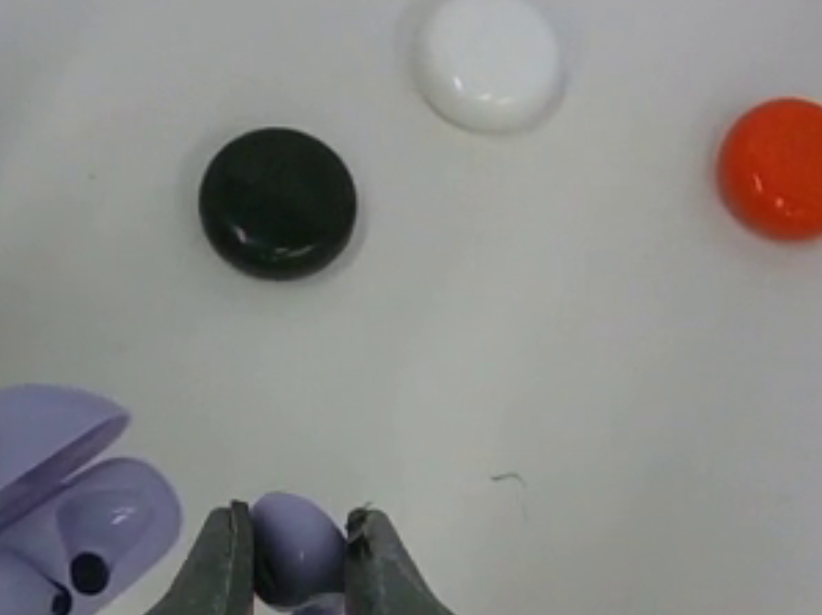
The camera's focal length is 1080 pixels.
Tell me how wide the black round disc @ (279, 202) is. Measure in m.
That'd be about 0.048 m.
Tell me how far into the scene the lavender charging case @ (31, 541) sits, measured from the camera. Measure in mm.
Looks like 173 mm.
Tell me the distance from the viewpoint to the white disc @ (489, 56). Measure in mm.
Somewhere near 351 mm.
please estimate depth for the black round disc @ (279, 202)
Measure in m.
Depth: 0.327 m.
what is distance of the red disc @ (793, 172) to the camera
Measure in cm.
Roughly 35.1 cm from the viewpoint.
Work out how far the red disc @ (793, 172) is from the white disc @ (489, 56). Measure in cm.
I get 10.6 cm.
